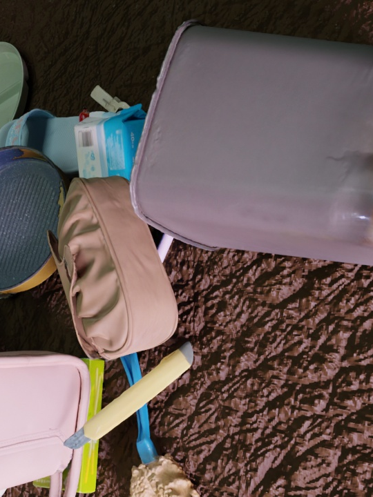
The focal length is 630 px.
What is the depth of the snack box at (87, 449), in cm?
78.1
